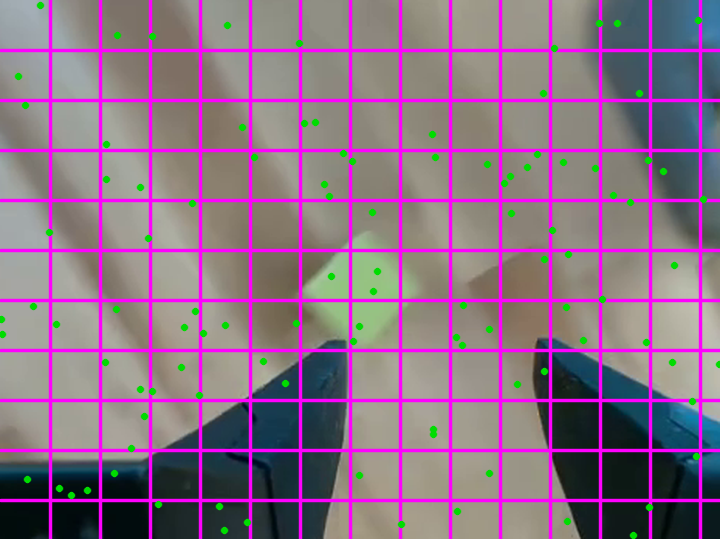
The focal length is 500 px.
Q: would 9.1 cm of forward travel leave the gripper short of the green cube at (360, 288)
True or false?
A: false
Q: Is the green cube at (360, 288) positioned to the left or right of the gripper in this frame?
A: left
